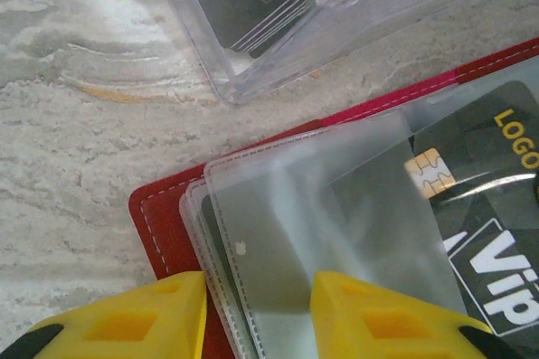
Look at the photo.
If this photo were mirrored left-to-right, would the red wallet near (154, 204) then appear to the right of the dark VIP credit card near (476, 164)?
Yes.
If the arm must stay on the far side of the red wallet near (154, 204) from the dark VIP credit card near (476, 164), which side of the red wallet near (154, 204) should it be on, right or left?
Left.
